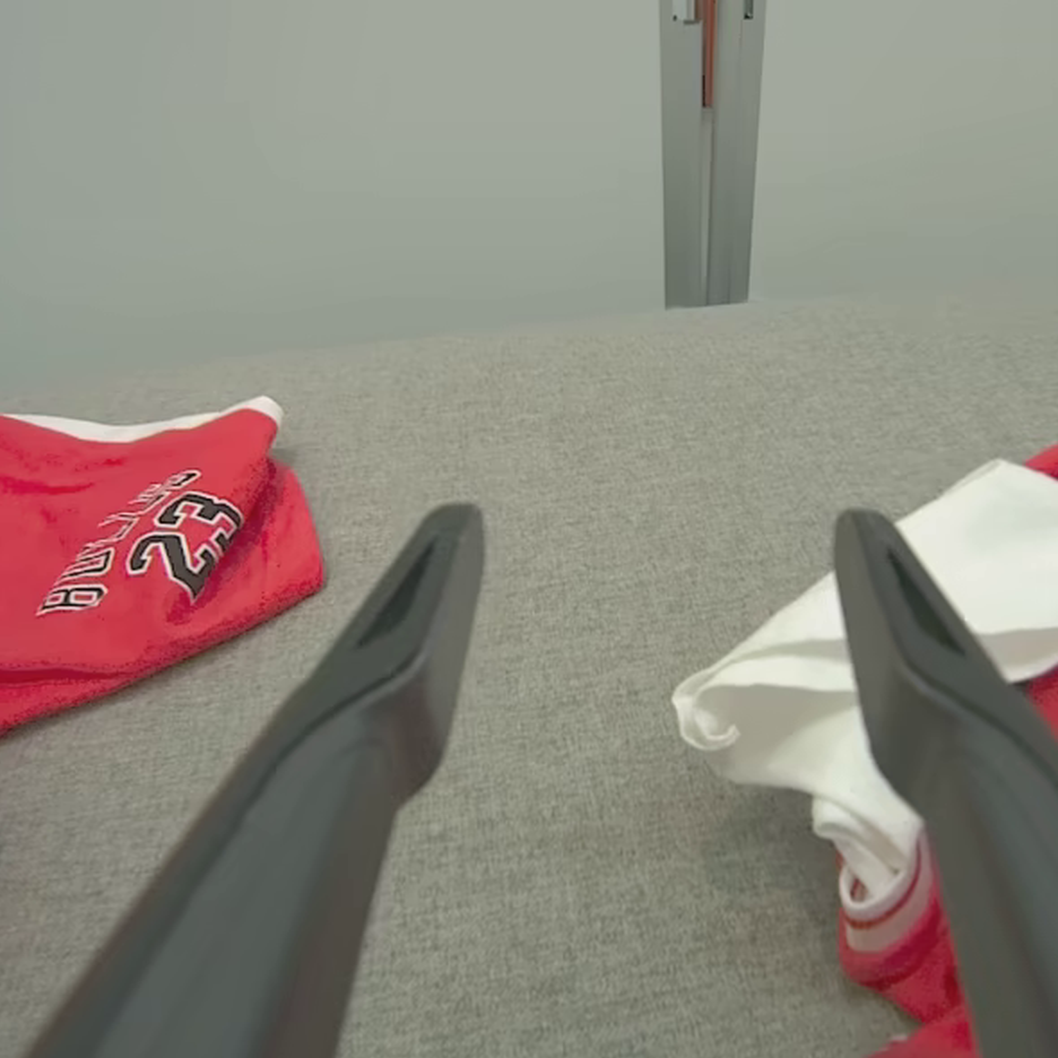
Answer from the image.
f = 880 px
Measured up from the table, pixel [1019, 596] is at 66 millimeters.
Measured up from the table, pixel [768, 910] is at 0 millimeters.
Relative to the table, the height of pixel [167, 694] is 0 millimeters.
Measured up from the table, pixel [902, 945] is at 19 millimeters.
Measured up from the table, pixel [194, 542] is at 17 millimeters.
